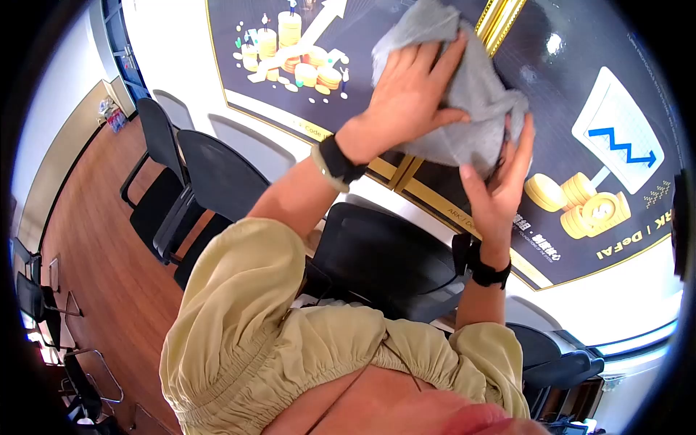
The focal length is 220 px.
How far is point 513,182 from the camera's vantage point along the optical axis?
0.603 ft

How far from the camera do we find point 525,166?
0.17 metres

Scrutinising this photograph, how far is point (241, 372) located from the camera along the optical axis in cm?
13.1

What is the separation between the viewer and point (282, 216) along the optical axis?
268mm

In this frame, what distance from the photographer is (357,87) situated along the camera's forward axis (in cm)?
28.8

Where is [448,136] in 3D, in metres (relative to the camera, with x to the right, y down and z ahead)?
(0.128, -0.115, 0.251)

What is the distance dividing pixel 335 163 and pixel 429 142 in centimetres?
13.8

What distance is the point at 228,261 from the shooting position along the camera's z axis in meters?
0.23

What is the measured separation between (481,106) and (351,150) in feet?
0.51

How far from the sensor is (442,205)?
1.367 ft

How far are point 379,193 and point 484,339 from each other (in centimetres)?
42.3

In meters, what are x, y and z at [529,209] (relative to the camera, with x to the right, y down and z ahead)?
(0.304, -0.027, 0.285)

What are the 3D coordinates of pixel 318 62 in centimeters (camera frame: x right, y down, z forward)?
(-4.7, -25.0, 27.4)

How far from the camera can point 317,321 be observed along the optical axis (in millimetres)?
226

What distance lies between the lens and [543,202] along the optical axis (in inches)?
9.97
